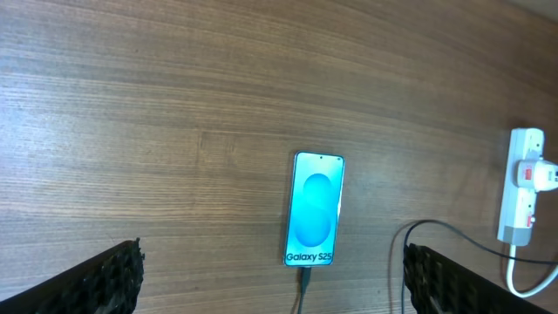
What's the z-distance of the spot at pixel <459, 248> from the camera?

about 471 mm

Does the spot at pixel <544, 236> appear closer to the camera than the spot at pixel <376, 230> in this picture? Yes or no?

no

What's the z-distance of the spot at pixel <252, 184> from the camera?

about 342 mm

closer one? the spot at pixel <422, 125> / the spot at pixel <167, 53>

the spot at pixel <167, 53>

